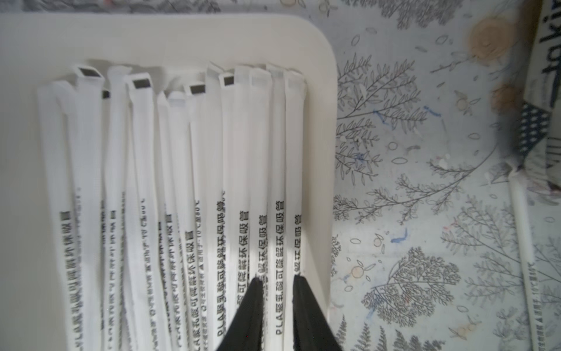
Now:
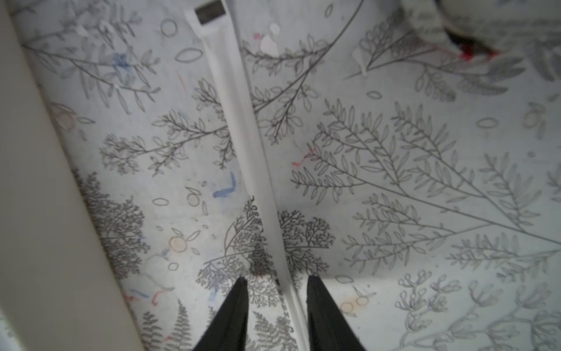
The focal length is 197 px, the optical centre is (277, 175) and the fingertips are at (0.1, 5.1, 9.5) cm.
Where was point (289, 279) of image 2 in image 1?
[426, 305]
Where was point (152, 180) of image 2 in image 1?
[355, 226]
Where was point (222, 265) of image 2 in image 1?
[383, 291]
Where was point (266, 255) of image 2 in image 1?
[415, 286]
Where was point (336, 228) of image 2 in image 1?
[462, 272]
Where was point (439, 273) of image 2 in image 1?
[521, 310]
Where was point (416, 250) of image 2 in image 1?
[509, 292]
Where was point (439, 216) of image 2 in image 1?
[523, 270]
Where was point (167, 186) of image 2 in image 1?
[363, 231]
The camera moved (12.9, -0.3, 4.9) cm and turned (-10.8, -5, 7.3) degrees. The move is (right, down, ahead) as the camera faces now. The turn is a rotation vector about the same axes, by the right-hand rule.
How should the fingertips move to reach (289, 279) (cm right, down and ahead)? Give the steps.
Match in image 1: (426, 305)
Lens distortion: small
Without the rotation = (426, 305) rotated by (10.8, 5, -7.3) degrees = (452, 245)
Shift in x = 452 - 289 = 163 px
Pixels from centre = 452 - 277 = 175 px
Depth = (focal length * move right - pixels from centre * move ahead) / shift = (197 * 12.9 - 175 * 4.9) / 163 = (2541.3 - 857.5) / 163 = 1683.8 / 163 = 10.3 cm
Right of the camera ≈ 0.6 cm
Down from the camera ≈ 5.1 cm
Offset = (right, down, depth) - fingertips = (0.6, 5.1, 10.3) - (0.1, 5.1, 9.5) = (0.5, 0.0, 0.8) cm
If I closed now, would that point be between the fingertips? maybe
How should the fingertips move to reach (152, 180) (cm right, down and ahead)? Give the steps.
Match in image 1: (355, 226)
Lens distortion: small
Without the rotation = (355, 226) rotated by (10.8, 5, -7.3) degrees = (377, 178)
Shift in x = 377 - 152 = 225 px
Pixels from centre = 377 - 277 = 100 px
Depth = (focal length * move right - pixels from centre * move ahead) / shift = (197 * 12.9 - 100 * 4.9) / 225 = (2541.3 - 490) / 225 = 2051.3 / 225 = 9.1 cm
Right of the camera = (x - centre x) * depth / focal length = (152 - 277) * 9.1 / 197 = -5.8 cm
Down from the camera = (y - centre y) * depth / focal length = (180 - 175) * 9.1 / 197 = 0.2 cm
Offset = (right, down, depth) - fingertips = (-5.8, 0.2, 9.1) - (0.1, 5.1, 9.5) = (-5.9, -4.9, -0.4) cm
If I closed now, would that point be between the fingertips? no
